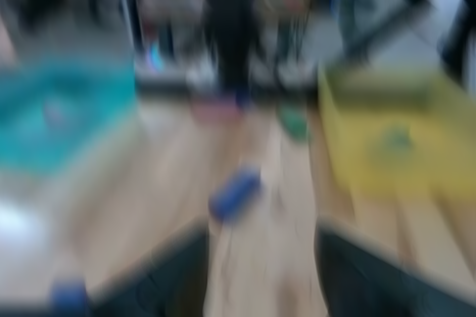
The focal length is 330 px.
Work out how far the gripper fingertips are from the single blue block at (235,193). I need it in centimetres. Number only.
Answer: 24.5
